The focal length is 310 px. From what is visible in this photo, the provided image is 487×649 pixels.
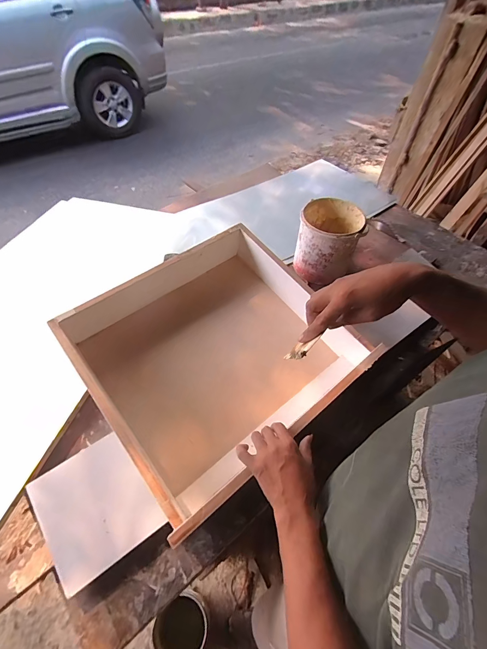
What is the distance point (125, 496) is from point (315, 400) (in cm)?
43.7

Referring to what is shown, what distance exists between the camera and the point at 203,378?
0.743 meters

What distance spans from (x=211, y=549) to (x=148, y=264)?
970 mm

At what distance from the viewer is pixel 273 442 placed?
1.586ft

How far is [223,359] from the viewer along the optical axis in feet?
2.529

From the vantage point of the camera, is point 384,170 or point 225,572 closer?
point 225,572

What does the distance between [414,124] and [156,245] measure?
5.903 ft

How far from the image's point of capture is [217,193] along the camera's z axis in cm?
140.2

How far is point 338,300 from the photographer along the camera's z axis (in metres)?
0.394

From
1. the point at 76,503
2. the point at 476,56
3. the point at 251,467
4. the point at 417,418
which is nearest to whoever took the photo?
the point at 417,418

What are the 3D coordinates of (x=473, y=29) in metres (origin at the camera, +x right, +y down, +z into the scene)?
(1.128, -1.453, 1.509)

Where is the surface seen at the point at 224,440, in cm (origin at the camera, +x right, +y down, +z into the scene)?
(-4.1, 25.3, 66.5)

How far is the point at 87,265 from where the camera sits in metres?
1.157

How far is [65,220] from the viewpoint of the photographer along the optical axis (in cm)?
115.7

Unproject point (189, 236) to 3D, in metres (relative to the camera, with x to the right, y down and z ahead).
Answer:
(-0.214, -0.351, 1.221)

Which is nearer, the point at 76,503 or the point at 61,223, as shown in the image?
the point at 76,503

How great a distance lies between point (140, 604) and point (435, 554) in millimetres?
535

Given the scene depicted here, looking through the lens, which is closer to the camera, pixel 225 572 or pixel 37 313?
pixel 37 313

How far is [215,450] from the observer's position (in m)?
0.647

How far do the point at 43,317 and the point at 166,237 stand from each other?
0.527m

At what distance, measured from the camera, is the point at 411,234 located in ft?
3.662

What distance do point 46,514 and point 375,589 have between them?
53.8 centimetres

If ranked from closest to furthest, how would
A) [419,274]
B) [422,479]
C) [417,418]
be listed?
[422,479] → [417,418] → [419,274]
